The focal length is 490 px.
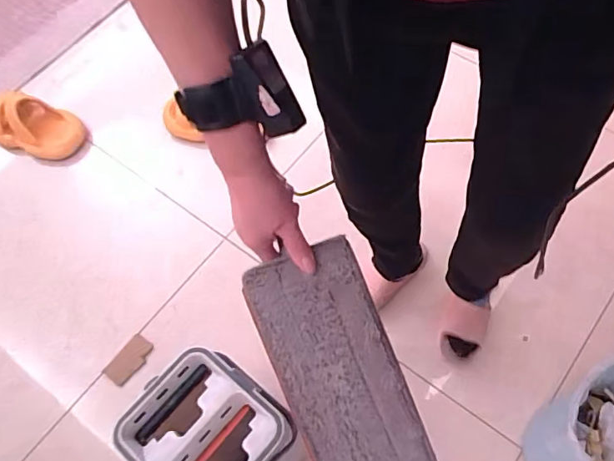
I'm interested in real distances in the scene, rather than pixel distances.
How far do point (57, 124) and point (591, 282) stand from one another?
1.475 m

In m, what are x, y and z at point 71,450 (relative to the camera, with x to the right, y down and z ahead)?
(-0.503, 0.477, 1.075)

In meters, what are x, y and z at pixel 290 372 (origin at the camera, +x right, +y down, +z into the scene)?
(-0.015, 0.139, 0.472)

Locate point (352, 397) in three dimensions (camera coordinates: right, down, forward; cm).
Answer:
(4.6, 16.7, 47.5)

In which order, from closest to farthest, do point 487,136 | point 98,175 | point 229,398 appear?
1. point 487,136
2. point 229,398
3. point 98,175

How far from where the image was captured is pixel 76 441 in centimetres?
108.3

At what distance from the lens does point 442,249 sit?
109.6 centimetres

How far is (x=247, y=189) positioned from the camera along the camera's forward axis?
1.508 ft

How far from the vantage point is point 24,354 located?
3.883 ft

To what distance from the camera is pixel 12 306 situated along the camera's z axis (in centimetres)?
126.5

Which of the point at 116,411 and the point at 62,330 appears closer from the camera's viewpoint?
the point at 116,411

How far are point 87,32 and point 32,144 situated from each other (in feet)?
2.191

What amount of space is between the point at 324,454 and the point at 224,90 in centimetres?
34.6

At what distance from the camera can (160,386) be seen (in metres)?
0.701

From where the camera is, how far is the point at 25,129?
145.6 centimetres

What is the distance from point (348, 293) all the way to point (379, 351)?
0.219ft

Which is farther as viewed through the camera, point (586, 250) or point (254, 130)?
point (586, 250)

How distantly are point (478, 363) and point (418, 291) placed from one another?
218 mm

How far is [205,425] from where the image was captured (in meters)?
0.664

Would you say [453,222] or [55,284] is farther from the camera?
[55,284]

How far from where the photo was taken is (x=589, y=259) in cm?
109.4

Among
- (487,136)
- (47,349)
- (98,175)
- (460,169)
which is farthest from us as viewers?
(98,175)

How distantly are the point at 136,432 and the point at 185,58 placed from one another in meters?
0.518
